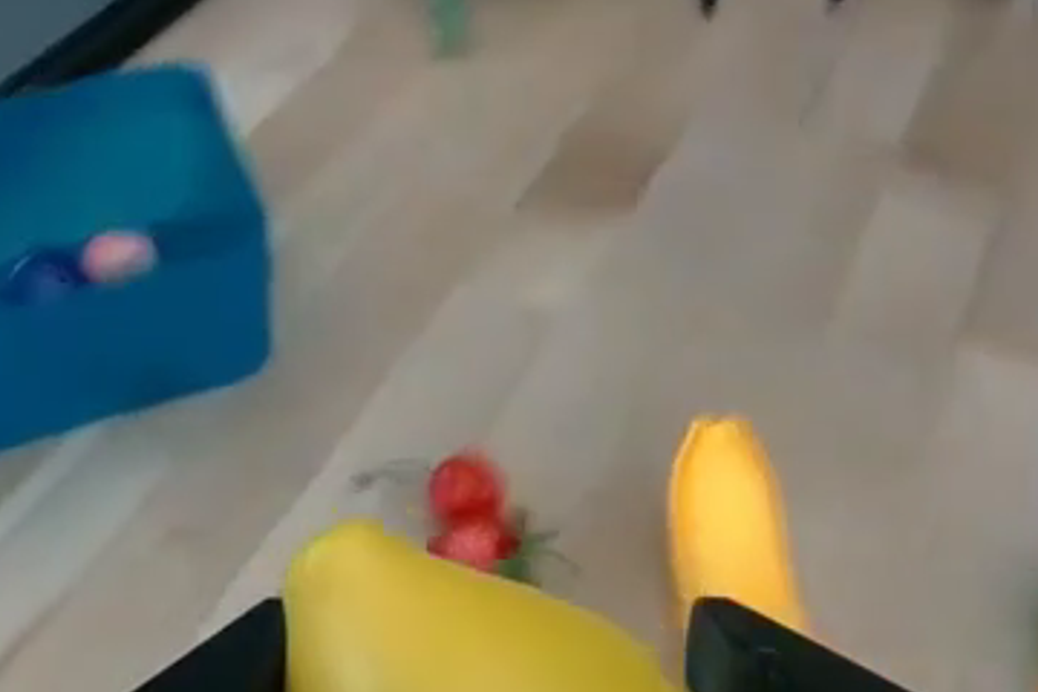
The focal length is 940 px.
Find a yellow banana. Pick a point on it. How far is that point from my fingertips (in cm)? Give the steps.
Where the fingertips would meet: at (478, 652), depth ~ 11.0 cm
Yellow banana: at (733, 555), depth ~ 27.0 cm
Ahead = object depth - fingertip depth = 27.0 - 11.0 = 16.0 cm
Right of the fingertips ~ 8.9 cm
Down from the fingertips ~ 0.0 cm
Distance = sqrt(ahead**2 + right**2 + down**2) = sqrt(16.0**2 + 8.9**2 + 0.0**2) = 18.3 cm
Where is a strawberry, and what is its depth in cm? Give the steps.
Location: (462, 480)
Edge pixels: (427, 495), (504, 481)
Span in the image = sqrt((504 - 427)**2 + (495 - 481)**2) = 78 px
Real span ~ 2.5 cm
Distance from the camera = focal length * real span / span in the image = 940 * 2.5 / 78 = 30.1 cm
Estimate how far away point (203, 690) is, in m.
0.080
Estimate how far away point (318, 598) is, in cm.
7.4
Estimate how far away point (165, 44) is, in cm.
50.8
